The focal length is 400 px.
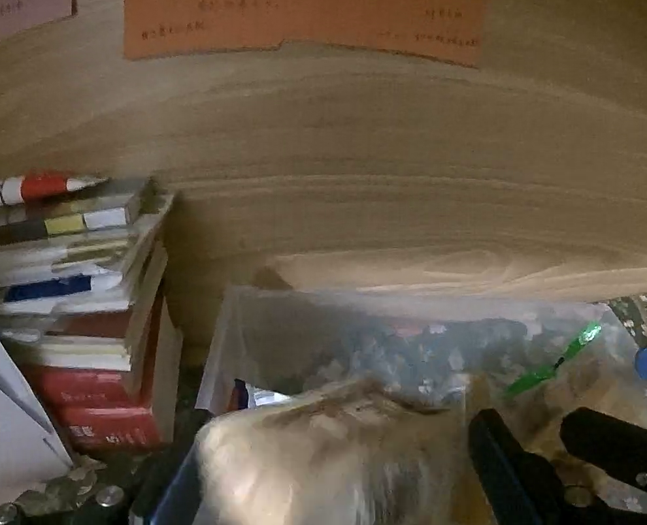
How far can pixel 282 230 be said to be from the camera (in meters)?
0.263

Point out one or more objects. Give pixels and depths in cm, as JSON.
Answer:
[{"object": "pale rice-cake packet", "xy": [319, 495], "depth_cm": 7.3}, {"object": "red-and-white marker", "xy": [32, 189], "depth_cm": 19.1}, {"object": "wood-grain back panel", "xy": [379, 163], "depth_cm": 24.7}, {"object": "orange strip", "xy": [303, 2], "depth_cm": 18.5}]

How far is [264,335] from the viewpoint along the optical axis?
0.771 feet

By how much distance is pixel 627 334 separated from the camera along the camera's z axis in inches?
8.11

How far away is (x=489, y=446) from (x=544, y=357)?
0.245 meters

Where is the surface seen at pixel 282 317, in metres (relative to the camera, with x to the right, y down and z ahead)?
(-0.023, 0.031, 0.228)

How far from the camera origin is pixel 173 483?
72mm

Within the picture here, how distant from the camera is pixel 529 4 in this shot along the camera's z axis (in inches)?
7.56

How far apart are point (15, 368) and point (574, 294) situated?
43.0cm

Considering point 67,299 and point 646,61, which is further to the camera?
point 646,61

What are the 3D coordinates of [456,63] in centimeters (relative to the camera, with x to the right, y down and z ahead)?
(7.8, -12.3, 21.5)

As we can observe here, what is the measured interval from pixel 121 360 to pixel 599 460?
0.201 m

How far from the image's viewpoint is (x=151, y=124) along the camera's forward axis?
0.686 feet

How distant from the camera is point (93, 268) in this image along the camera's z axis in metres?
0.143

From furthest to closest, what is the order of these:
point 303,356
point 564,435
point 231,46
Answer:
1. point 303,356
2. point 231,46
3. point 564,435

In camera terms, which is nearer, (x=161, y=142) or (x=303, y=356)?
(x=161, y=142)

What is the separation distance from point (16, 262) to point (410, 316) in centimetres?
24.0

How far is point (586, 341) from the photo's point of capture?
0.218 meters
